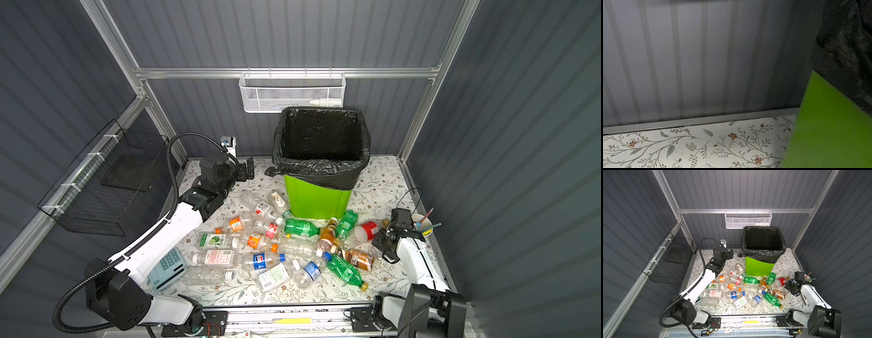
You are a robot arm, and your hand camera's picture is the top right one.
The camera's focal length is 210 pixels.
Query: quick check: the point at 651,68 or the point at 808,130 closer to cam?
Result: The point at 808,130
Query: Depth of the point at 702,77 from the viewer?
Result: 488 mm
Query: Checking: how far is the point at 861,43 from my camera right now?
Result: 206 mm
Query: I'm trying to figure out if the point at 683,129 or the point at 619,73 is closer to the camera. Which?
Result: The point at 619,73
Query: How far is the point at 715,157 from where the picture was taken?
Result: 462 mm
Query: Find the real distance, not the image one, between the point at 808,130 and the point at 619,73.
Result: 368 mm
Query: Length of the straight line joining the point at 715,157 and the point at 861,43?
Result: 344 mm
